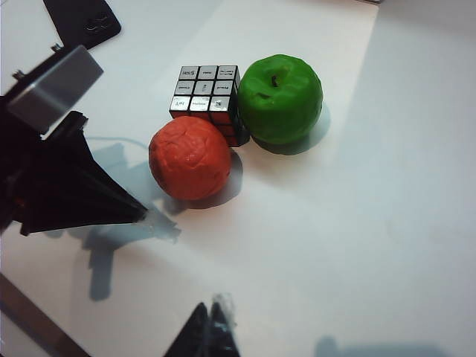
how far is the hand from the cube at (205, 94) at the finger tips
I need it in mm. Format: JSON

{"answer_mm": 245}

